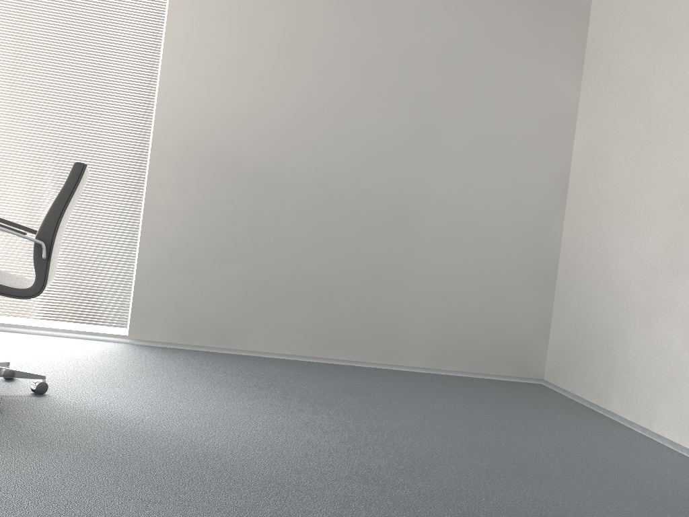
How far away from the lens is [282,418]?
9.16 ft

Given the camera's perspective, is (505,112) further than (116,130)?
Yes

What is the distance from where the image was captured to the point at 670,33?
360 cm

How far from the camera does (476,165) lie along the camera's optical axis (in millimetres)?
4473

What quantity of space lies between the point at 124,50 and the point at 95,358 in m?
2.14

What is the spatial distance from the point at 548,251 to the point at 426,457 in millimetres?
2573

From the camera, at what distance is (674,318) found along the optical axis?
326 cm

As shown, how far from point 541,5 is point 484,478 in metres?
3.66

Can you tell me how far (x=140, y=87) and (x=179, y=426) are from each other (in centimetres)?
265

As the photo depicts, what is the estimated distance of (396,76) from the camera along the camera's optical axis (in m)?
4.37

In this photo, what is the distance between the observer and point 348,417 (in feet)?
9.66

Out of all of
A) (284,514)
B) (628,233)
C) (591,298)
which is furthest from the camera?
(591,298)

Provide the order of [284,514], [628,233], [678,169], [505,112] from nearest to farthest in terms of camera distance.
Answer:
[284,514], [678,169], [628,233], [505,112]

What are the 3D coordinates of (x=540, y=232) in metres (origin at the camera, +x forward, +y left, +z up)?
(4.56, -1.50, 0.20)

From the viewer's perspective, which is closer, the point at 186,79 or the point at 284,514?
the point at 284,514

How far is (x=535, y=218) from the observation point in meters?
4.55

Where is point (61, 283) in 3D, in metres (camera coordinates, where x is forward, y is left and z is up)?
(4.14, 1.97, -0.17)

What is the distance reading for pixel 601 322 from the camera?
155 inches

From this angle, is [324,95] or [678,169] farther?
[324,95]

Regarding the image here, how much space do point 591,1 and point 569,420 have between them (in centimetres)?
316

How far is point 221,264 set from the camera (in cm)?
423

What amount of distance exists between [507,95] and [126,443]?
361 centimetres

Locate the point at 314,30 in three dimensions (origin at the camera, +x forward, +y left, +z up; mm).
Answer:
(4280, 215, 1634)
